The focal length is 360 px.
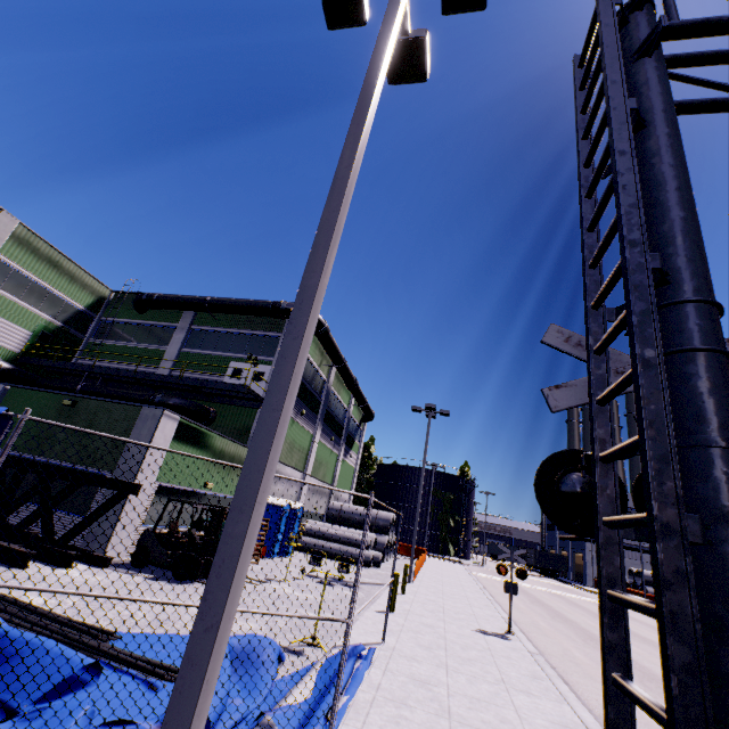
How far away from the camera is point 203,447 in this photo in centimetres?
1602

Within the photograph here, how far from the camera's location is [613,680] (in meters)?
2.33

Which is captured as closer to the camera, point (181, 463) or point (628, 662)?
point (628, 662)

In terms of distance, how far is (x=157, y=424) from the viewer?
43.1 ft

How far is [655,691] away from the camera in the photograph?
10672 millimetres

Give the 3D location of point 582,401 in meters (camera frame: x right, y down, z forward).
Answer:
(1.96, 0.33, 3.27)

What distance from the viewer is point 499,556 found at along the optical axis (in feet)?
45.9

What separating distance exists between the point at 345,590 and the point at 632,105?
1699 centimetres

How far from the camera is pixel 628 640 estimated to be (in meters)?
2.41

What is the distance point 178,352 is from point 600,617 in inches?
1037

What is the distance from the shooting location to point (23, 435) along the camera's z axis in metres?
14.3

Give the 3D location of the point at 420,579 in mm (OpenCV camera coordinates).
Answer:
(3471, 13217, 22438)

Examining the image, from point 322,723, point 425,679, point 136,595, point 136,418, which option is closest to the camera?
point 322,723

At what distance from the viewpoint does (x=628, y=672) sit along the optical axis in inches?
92.4

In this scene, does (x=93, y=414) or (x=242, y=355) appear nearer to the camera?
(x=93, y=414)

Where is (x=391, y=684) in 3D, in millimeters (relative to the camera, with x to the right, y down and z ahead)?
(501, 5978, 6820)

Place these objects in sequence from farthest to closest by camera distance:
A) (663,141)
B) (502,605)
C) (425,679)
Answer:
(502,605) > (425,679) > (663,141)

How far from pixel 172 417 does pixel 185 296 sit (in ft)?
44.8

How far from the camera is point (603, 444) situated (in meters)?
2.94

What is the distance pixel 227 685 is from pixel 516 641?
10.9m

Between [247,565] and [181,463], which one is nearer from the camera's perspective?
[247,565]

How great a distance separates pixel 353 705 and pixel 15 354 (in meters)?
27.9

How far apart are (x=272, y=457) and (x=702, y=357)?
122 inches
